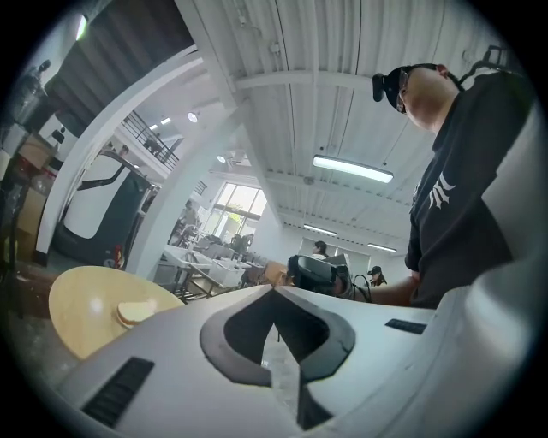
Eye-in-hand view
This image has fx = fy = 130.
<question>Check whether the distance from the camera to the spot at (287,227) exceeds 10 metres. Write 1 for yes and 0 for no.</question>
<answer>0</answer>
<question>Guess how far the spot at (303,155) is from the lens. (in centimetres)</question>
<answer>204.8</answer>
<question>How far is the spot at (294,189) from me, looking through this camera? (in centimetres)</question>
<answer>314.7</answer>
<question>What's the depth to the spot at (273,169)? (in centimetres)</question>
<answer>268.6</answer>
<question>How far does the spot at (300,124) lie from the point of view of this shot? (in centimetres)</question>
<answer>153.1</answer>
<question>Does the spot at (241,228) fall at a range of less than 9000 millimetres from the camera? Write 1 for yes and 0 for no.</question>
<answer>1</answer>
